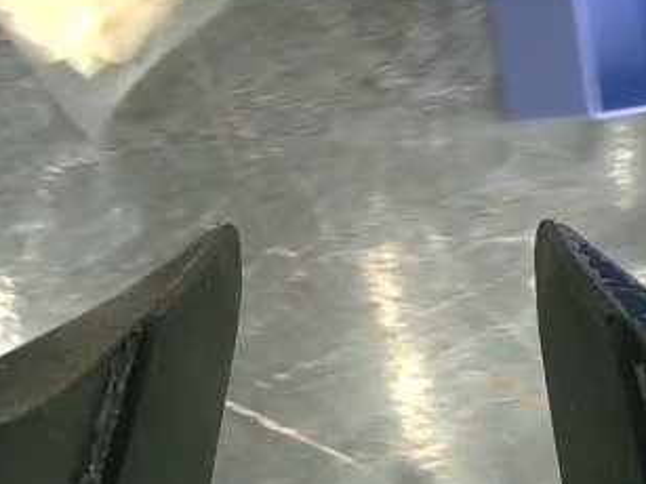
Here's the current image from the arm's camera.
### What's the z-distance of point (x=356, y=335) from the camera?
approximately 0.316 m

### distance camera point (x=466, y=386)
approximately 0.329 m

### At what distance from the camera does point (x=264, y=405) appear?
approximately 0.311 m

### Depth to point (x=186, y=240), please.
approximately 0.299 m

